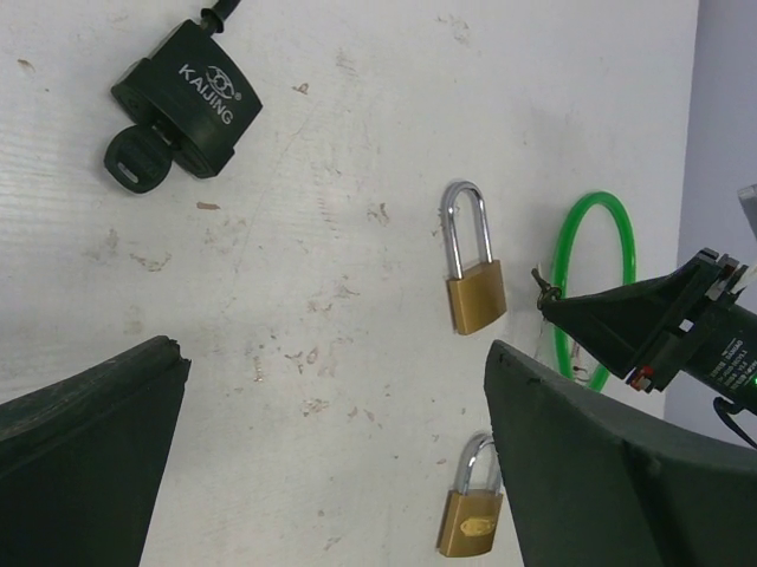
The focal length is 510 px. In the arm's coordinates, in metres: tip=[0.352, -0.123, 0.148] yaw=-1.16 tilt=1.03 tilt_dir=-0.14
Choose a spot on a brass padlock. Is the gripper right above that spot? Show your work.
Brass padlock: at (477, 295)
Going straight down, the gripper lands at: (155, 308)
Error right in the picture ≈ 0.245 m
Error up in the picture ≈ -0.003 m
Picture right, in the arm's axes = (cos(yaw), sin(yaw)) = (cos(-1.16), sin(-1.16)) = (0.399, -0.917)
Picture up, in the arm's axes = (-sin(yaw), cos(yaw)) = (0.917, 0.399)
Move = error right × picture right + error up × picture up = 0.245 × (0.399, -0.917) + (-0.003) × (0.917, 0.399) = (0.095, -0.226) m
Target = tip + move = (0.352, -0.123) + (0.095, -0.226) = (0.447, -0.349) m
Length of the move = √(0.095² + (-0.226)²) = 0.245 m
Lined up (within 0.02 m)? 0.245 ≥ 0.02, so no
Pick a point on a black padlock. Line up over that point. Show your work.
Black padlock: at (185, 93)
Going straight down, the gripper lands at: (155, 308)
Error right in the picture ≈ 0.002 m
Error up in the picture ≈ 0.098 m
Picture right, in the arm's axes = (cos(yaw), sin(yaw)) = (cos(-1.16), sin(-1.16)) = (0.399, -0.917)
Picture up, in the arm's axes = (-sin(yaw), cos(yaw)) = (0.917, 0.399)
Move = error right × picture right + error up × picture up = 0.002 × (0.399, -0.917) + 0.098 × (0.917, 0.399) = (0.091, 0.037) m
Target = tip + move = (0.352, -0.123) + (0.091, 0.037) = (0.443, -0.086) m
Length of the move = √(0.091² + 0.037²) = 0.098 m
Lined up before moving (within 0.02 m)? 0.098 ≥ 0.02, so no
